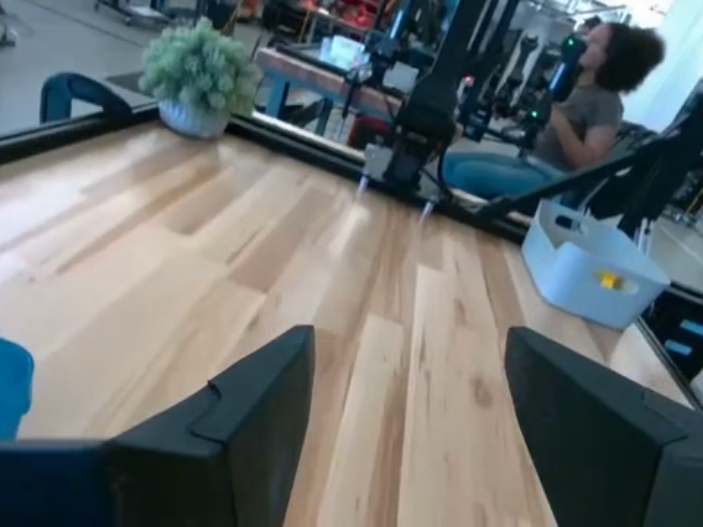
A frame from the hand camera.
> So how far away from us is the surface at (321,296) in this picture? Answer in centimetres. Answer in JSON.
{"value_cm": 43.8}
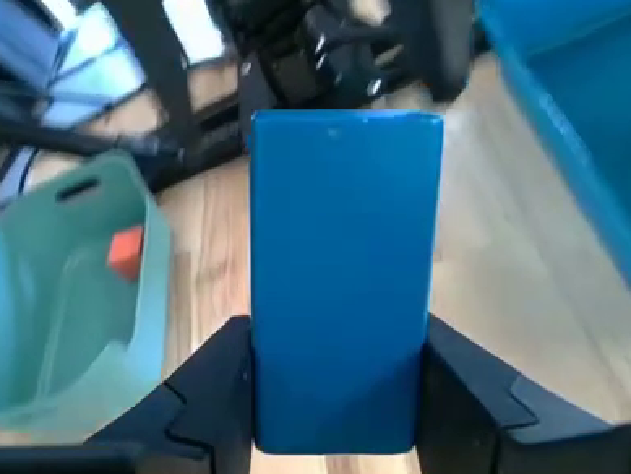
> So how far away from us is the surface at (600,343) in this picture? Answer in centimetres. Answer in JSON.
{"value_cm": 28.0}
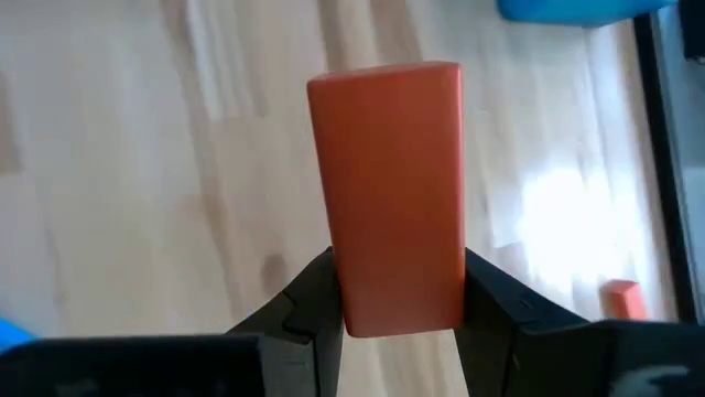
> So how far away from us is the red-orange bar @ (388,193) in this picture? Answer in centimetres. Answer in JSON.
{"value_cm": 7.7}
